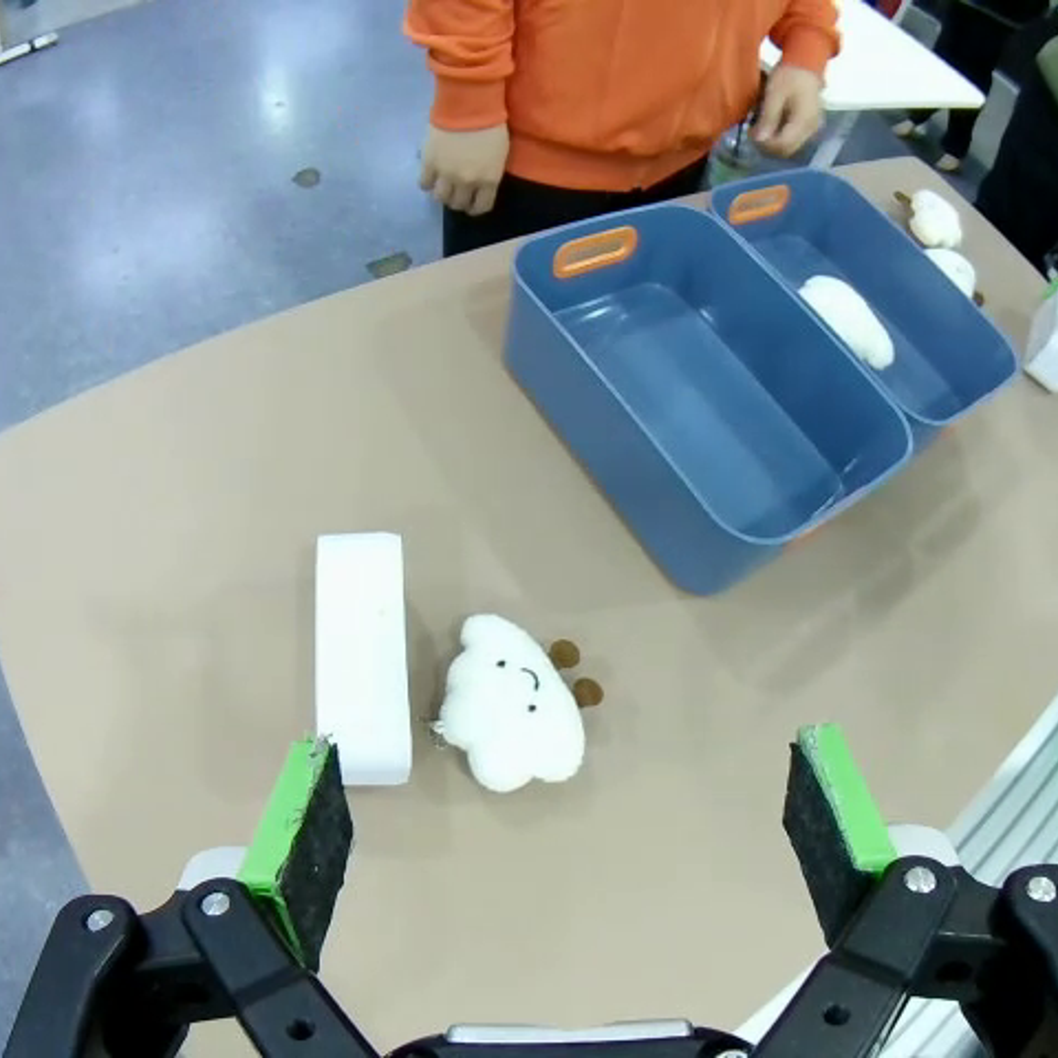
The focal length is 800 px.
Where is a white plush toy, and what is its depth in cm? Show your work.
Pixel: (510, 710)
Edge pixels: (458, 656), (567, 778)
Span in pixels = √((567 − 458)² + (778 − 656)²) = 164 px
Physical span ≈ 9.3 cm
Depth = focal length × physical span / span in pixels = 800 × 9.3 / 164 = 45.4 cm
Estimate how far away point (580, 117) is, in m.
0.690
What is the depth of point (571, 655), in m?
0.482
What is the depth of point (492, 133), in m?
0.671
